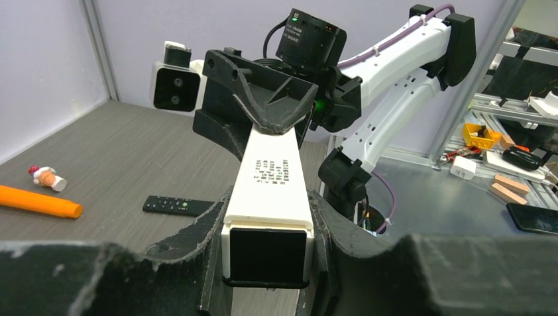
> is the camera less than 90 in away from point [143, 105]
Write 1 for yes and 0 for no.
1
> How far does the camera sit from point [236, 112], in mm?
roughly 262 mm
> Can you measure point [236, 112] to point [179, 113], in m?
roughly 0.689 m
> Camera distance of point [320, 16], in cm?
roughly 68.3 cm
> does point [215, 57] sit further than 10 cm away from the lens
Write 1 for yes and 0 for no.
1
